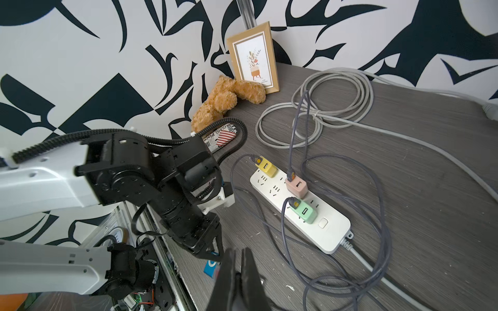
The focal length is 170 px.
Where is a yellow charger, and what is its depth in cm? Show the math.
Position in the image: (263, 164)
Opposite edges: (255, 158), (274, 173)
Size in pixels = sqrt((274 - 255)**2 + (173 - 158)**2) = 24 px
True size ~ 5.9 cm
Depth = focal length * true size / size in pixels = 170 * 5.9 / 24 = 41.8 cm
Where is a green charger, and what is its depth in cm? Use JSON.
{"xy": [301, 207], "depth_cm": 32.6}
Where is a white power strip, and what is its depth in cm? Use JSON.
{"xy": [325, 237], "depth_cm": 33.0}
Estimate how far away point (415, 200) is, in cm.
32.7
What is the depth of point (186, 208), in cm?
28.1
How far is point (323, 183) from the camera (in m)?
0.406
